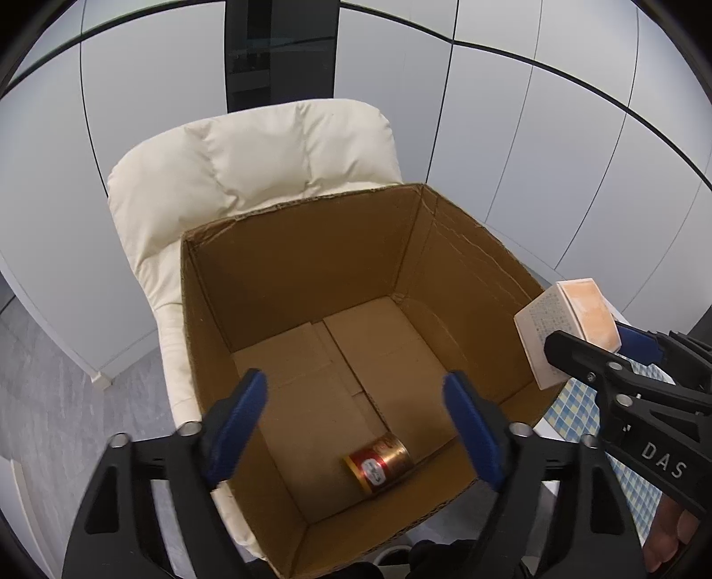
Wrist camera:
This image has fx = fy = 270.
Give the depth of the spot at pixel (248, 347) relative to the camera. around 38.3 cm
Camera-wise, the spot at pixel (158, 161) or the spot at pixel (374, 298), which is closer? the spot at pixel (158, 161)
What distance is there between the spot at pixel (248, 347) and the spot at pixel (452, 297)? around 30.3 cm
